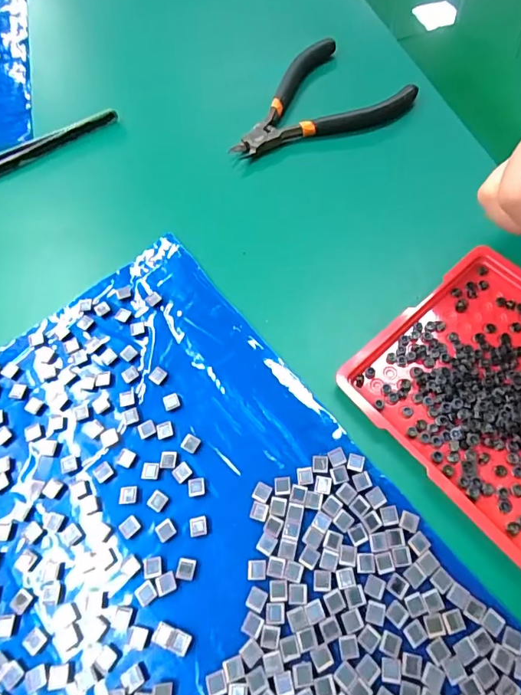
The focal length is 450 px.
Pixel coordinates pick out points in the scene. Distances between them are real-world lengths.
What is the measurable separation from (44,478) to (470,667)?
0.542ft

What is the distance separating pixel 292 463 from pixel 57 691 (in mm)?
102

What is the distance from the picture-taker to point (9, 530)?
0.610 ft

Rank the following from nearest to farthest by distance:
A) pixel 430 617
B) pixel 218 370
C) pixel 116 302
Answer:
pixel 430 617 < pixel 218 370 < pixel 116 302

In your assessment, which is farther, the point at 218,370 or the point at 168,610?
the point at 218,370

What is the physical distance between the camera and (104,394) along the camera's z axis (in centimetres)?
20.4

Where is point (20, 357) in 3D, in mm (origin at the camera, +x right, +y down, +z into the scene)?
(-108, 3, 217)

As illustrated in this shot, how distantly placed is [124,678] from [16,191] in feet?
0.846

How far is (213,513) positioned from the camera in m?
0.178

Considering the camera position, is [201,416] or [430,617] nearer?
[430,617]

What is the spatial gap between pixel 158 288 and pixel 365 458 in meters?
0.125

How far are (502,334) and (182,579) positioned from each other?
160 mm

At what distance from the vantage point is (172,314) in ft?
0.713

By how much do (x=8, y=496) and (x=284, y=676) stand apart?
0.121 m

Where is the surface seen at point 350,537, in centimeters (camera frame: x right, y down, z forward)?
(3.3, 6.8, 16.6)

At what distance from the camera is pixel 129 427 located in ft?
0.640

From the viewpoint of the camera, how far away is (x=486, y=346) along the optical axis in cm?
18.7

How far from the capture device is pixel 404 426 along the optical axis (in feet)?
0.592

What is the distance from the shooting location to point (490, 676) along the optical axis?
14.4cm

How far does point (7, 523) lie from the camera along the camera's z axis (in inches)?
7.35

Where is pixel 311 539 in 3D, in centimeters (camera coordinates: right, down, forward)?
(1.9, 6.8, 16.8)

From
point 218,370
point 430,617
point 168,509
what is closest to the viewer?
point 430,617
